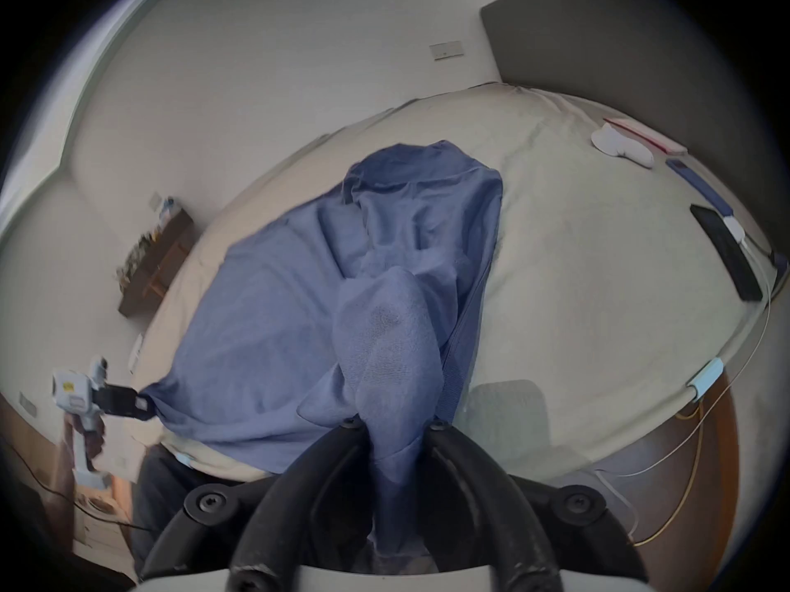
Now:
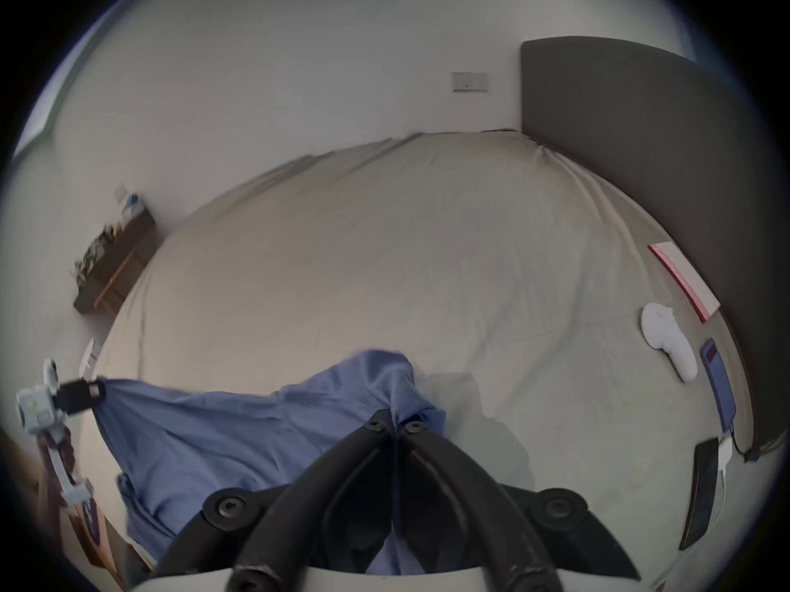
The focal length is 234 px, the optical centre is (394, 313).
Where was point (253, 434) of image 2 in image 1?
[315, 230]
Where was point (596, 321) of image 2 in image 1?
[550, 142]
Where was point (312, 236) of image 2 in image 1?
[345, 160]
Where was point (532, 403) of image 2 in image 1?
[506, 169]
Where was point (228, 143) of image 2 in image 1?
[253, 137]
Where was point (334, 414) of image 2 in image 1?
[374, 193]
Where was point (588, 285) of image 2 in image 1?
[542, 131]
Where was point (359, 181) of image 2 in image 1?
[373, 131]
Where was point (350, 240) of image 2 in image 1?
[373, 152]
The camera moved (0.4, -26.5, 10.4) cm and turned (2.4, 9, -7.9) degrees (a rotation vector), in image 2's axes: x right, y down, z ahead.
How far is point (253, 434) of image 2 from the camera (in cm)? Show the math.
In image 1: (315, 230)
Lens distortion: too large to triangulate
Depth ≈ 20.8 cm
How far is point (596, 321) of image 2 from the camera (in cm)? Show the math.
In image 1: (550, 142)
Lens distortion: too large to triangulate
Depth ≈ 23.2 cm
